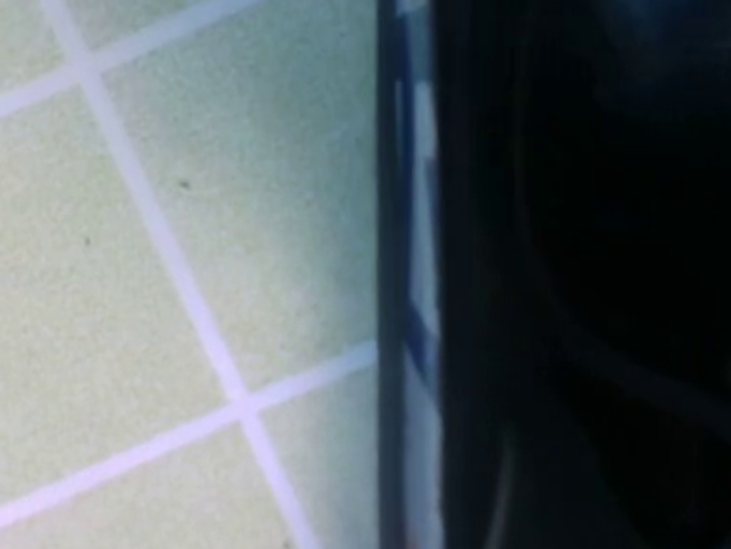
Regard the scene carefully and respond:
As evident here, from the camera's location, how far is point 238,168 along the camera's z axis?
0.144m

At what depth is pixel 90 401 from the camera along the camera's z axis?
0.148 metres

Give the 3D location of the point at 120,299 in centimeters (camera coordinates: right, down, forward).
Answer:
(-3.1, 0.3, 14.6)

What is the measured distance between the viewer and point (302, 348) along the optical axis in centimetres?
14.8

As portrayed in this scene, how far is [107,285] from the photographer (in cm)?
14.5

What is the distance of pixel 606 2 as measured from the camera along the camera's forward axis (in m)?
0.134

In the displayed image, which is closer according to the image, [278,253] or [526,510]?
[526,510]

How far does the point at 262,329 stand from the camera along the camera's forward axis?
0.484 feet

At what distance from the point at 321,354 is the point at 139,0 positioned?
5.0 centimetres

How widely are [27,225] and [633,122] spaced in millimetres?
75

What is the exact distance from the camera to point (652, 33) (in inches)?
5.29

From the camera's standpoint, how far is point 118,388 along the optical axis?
0.485 ft

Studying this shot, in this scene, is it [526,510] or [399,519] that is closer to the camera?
[526,510]

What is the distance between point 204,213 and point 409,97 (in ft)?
0.097

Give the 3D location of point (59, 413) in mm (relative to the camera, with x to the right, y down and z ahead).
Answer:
(-40, 18, 148)

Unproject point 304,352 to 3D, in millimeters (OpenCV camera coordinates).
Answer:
(-8, 10, 148)

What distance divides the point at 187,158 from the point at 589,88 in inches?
1.94

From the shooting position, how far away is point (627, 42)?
13.5 cm
